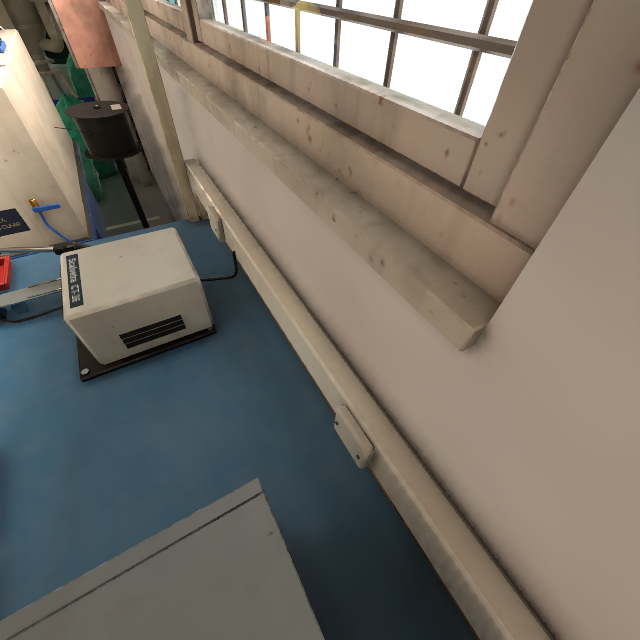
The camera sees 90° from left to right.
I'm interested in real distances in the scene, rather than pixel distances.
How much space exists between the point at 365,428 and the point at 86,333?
49.6 centimetres

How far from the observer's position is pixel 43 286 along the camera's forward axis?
71.8 centimetres

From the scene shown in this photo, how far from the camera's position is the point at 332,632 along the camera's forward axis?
0.39 metres

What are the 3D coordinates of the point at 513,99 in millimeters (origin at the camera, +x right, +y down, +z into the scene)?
(119, -135, 196)

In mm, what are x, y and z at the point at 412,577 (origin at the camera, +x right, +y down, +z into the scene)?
(124, 344, 428)

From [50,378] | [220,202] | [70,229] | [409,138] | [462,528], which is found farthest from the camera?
[70,229]

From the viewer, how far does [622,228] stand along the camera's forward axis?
0.14m

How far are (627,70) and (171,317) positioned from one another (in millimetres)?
645

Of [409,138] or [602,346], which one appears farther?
[409,138]

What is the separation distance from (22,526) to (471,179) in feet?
2.28

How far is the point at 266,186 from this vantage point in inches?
19.90

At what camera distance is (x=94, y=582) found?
0.21m

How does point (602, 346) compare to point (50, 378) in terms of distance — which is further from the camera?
point (50, 378)

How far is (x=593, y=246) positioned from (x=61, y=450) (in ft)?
2.32

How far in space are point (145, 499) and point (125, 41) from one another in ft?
5.95

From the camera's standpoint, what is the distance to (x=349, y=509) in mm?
479

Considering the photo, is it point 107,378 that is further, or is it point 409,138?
point 107,378

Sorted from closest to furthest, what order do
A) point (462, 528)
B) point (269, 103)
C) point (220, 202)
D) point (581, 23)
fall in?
1. point (581, 23)
2. point (462, 528)
3. point (269, 103)
4. point (220, 202)

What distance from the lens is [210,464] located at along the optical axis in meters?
0.52

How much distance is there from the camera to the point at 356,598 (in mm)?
412

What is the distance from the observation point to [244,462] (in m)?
0.52

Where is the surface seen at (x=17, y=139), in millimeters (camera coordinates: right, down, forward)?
(-978, -583, 1035)

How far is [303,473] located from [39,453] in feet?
1.40
